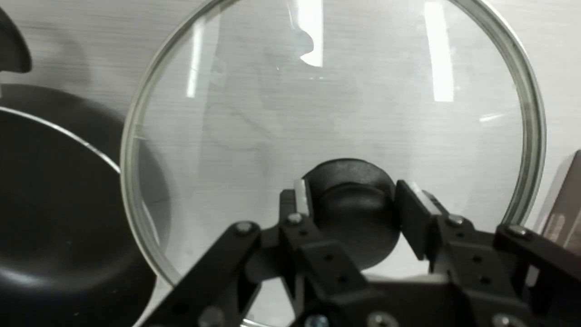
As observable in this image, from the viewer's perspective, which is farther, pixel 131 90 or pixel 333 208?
pixel 131 90

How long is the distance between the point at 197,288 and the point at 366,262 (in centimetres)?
9.6

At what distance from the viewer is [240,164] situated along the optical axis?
14.89 inches

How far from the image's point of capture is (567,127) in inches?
17.18

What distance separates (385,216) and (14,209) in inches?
14.90

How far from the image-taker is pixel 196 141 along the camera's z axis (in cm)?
36.0

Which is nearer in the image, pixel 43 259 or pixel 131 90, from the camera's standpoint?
pixel 131 90

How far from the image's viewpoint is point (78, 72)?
0.32m

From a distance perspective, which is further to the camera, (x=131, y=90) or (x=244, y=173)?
(x=244, y=173)

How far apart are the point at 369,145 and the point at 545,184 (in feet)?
0.91

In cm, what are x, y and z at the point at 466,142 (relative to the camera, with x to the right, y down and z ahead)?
(22.1, -2.8, 41.9)

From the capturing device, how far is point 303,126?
378 mm

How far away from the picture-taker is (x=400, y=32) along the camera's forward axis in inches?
14.08

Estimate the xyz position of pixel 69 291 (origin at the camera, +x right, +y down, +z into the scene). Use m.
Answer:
(-0.243, 0.139, 0.365)

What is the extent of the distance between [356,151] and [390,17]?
149 millimetres

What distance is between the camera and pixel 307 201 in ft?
0.47

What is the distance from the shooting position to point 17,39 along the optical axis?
21.9 cm
